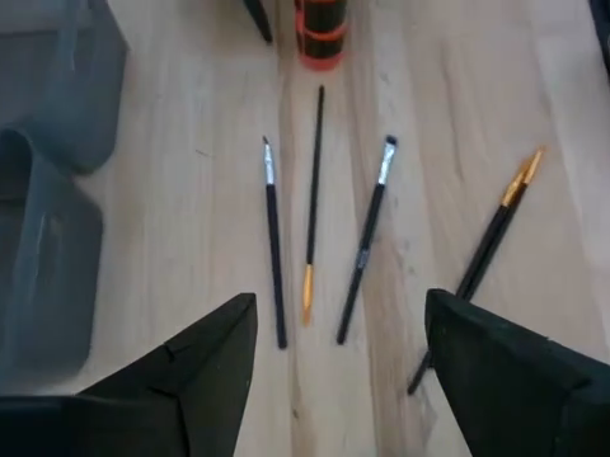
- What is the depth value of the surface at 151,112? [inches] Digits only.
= 11.4
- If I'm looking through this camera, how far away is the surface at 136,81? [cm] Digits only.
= 29.9
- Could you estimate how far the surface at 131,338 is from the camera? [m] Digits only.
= 0.247
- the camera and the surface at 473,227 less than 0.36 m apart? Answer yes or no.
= Yes.
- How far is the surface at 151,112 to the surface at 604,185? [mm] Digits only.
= 306
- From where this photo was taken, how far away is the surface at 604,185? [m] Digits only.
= 0.263
